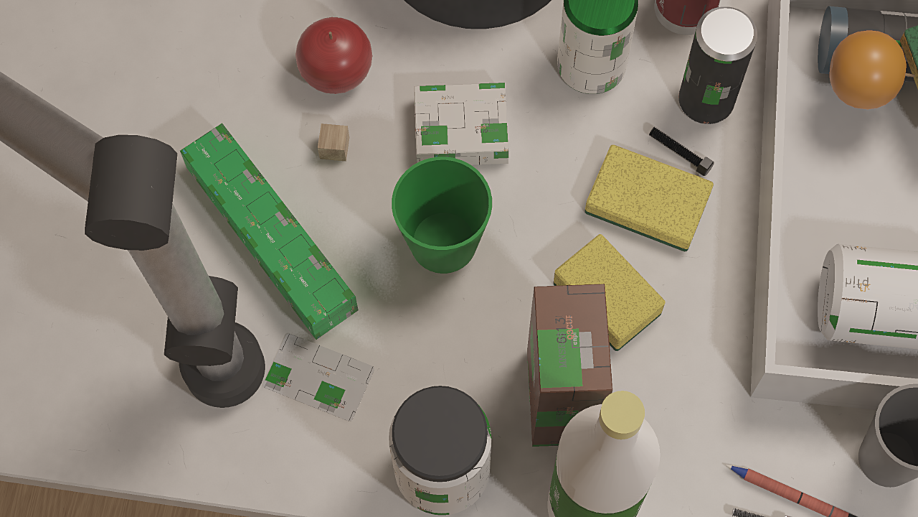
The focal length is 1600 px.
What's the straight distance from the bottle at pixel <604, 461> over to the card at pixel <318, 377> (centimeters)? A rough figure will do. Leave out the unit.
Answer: 35
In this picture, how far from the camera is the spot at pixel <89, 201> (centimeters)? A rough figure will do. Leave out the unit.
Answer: 103
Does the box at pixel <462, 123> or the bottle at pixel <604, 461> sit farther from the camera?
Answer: box
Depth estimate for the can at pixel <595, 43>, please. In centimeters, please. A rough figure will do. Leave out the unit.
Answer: 141
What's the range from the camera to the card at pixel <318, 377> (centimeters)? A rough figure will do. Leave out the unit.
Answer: 141
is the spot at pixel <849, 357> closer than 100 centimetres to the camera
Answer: No
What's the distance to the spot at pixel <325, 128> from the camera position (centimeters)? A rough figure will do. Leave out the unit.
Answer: 147
